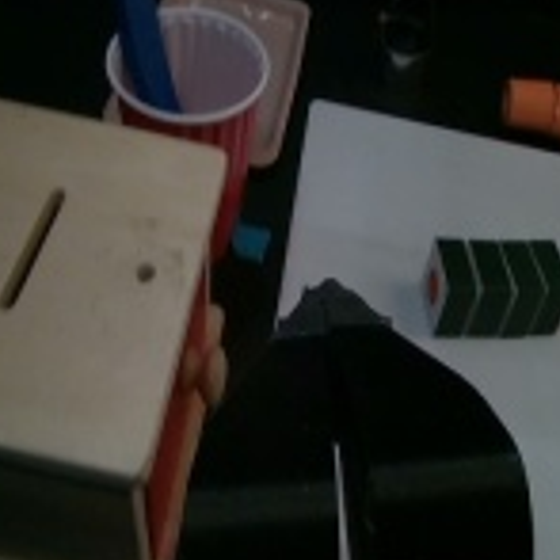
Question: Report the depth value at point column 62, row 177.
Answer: 31.3 centimetres.

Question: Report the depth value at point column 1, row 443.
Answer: 23.6 centimetres.

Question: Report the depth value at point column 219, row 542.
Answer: 7.4 centimetres.

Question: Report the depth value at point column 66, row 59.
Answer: 57.8 centimetres.

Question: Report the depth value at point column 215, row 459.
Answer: 8.1 centimetres.

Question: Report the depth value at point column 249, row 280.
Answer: 44.2 centimetres.

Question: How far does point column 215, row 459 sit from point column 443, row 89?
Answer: 57.5 centimetres.

